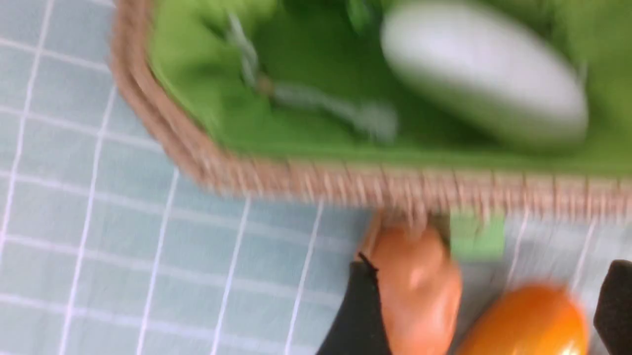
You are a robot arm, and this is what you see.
Operator: What's the depth to point x=188, y=148 in centimeters? Answer in a sentence.
Robot: Point x=188, y=148 appears at a camera distance of 17.4 cm.
Operator: Point x=377, y=254 to point x=293, y=269, how far in centimeters? Answer in a sentence.
Robot: The 3D distance between point x=377, y=254 and point x=293, y=269 comes to 6.6 cm.
Operator: From this vantage point, how far off is point x=592, y=303 in centimeters? Answer in a sentence.
Robot: The camera sees point x=592, y=303 at a depth of 10.4 cm.
Operator: depth of point x=474, y=226
In centimeters, please. Answer in a sentence.
Robot: The camera's distance to point x=474, y=226 comes out to 27.1 cm.
Operator: For this image, determine the depth of point x=435, y=108. In centimeters, please. Answer in a sentence.
Robot: Measured from the camera, point x=435, y=108 is 28.9 cm away.
